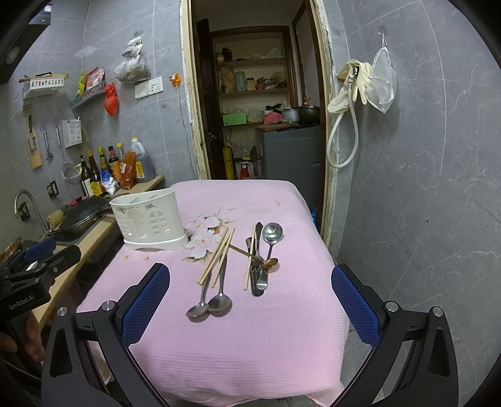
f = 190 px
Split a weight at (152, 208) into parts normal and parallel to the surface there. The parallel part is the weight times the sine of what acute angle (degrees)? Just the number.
85
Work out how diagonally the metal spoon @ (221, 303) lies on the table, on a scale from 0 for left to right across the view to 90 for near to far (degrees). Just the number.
81
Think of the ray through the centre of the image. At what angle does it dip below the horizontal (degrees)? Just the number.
27
